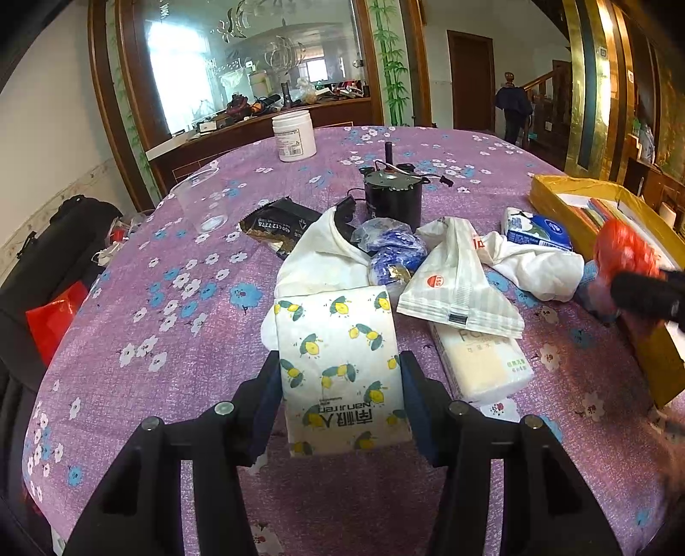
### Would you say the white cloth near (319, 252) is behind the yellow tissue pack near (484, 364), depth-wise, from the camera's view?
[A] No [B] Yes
[B] Yes

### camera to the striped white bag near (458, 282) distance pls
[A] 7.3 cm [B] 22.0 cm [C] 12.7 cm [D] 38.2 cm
[C] 12.7 cm

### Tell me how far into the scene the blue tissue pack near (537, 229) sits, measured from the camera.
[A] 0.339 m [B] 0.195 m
[B] 0.195 m

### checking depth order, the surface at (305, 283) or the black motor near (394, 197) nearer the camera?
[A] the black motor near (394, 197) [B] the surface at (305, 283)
[B] the surface at (305, 283)

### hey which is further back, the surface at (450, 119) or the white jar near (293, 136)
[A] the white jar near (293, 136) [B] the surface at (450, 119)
[B] the surface at (450, 119)

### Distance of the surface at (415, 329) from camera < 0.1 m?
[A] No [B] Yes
[A] No

